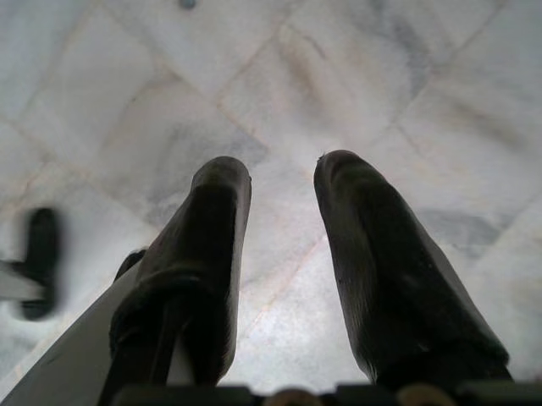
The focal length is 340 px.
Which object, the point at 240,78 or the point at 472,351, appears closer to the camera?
the point at 472,351

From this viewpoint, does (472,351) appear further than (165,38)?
No

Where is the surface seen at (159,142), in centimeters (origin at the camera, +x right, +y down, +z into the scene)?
(-20.1, -10.3, 64.2)

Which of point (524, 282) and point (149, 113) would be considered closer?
point (149, 113)

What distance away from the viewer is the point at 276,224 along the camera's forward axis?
0.67m

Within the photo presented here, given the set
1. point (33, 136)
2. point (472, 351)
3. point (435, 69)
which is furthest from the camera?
point (435, 69)

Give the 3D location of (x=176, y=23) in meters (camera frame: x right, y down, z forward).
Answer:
(-0.168, -0.322, 0.637)

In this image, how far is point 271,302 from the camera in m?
0.68

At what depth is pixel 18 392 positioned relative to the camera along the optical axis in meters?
0.15

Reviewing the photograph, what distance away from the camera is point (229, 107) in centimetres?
65.0

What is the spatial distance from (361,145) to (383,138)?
0.05 m

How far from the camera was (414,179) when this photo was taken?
2.247 feet

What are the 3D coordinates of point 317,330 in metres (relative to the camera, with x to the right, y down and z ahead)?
(0.097, 0.263, 0.684)

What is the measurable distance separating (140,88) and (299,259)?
0.44 m

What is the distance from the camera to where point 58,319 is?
25.46 inches

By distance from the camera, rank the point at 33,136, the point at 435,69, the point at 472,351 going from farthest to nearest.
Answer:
1. the point at 435,69
2. the point at 33,136
3. the point at 472,351

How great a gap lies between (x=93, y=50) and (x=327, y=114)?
0.44m

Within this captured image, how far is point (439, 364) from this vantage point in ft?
0.24

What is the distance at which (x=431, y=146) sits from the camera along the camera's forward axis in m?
0.69

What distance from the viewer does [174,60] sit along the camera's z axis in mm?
639

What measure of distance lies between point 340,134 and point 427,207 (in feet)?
0.76

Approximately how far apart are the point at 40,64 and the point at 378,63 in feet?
2.05

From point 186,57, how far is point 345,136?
334mm
